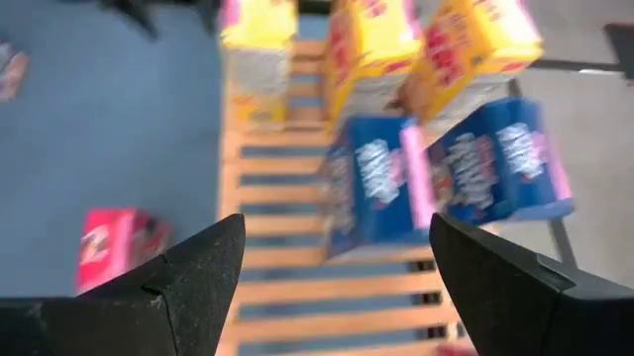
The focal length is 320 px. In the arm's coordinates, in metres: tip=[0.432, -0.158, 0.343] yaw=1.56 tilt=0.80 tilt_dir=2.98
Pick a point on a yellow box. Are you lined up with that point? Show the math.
Yellow box: pixel (372, 43)
Spot straight below the gripper: (294, 283)
Error right in the picture ~ 0.033 m
Error up in the picture ~ 0.130 m
Picture right, in the arm's axes = (cos(yaw), sin(yaw)) = (cos(1.56), sin(1.56)) = (0.011, 1.000)
Picture up, in the arm's axes = (-sin(yaw), cos(yaw)) = (-1.000, 0.011)
Move = error right * picture right + error up * picture up = 0.033 * (0.011, 1.000) + 0.130 * (-1.000, 0.011) = (-0.130, 0.034) m
New position = tip + move = (0.432, -0.158) + (-0.130, 0.034) = (0.302, -0.124) m
Length of the move = sqrt((-0.130)**2 + 0.034**2) = 0.134 m
Lined up (within 0.02 m)? 0.134 >= 0.02, so no
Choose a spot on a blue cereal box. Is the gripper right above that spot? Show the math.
Blue cereal box: pixel (498, 174)
Spot straight below the gripper: (294, 283)
Error right in the picture ~ 0.107 m
Error up in the picture ~ 0.050 m
Picture right, in the arm's axes = (cos(yaw), sin(yaw)) = (cos(1.56), sin(1.56)) = (0.011, 1.000)
Picture up, in the arm's axes = (-sin(yaw), cos(yaw)) = (-1.000, 0.011)
Move = error right * picture right + error up * picture up = 0.107 * (0.011, 1.000) + 0.050 * (-1.000, 0.011) = (-0.049, 0.108) m
New position = tip + move = (0.432, -0.158) + (-0.049, 0.108) = (0.383, -0.050) m
Length of the move = sqrt((-0.049)**2 + 0.108**2) = 0.119 m
Lined up (within 0.02 m)? 0.119 >= 0.02, so no
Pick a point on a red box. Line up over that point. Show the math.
Red box: pixel (124, 240)
Spot straight below the gripper: (294, 283)
Error right in the picture ~ -0.154 m
Error up in the picture ~ 0.037 m
Picture right, in the arm's axes = (cos(yaw), sin(yaw)) = (cos(1.56), sin(1.56)) = (0.011, 1.000)
Picture up, in the arm's axes = (-sin(yaw), cos(yaw)) = (-1.000, 0.011)
Move = error right * picture right + error up * picture up = -0.154 * (0.011, 1.000) + 0.037 * (-1.000, 0.011) = (-0.039, -0.154) m
New position = tip + move = (0.432, -0.158) + (-0.039, -0.154) = (0.393, -0.312) m
Length of the move = sqrt((-0.039)**2 + (-0.154)**2) = 0.159 m
Lined up before the move (within 0.02 m)? 0.159 >= 0.02, so no
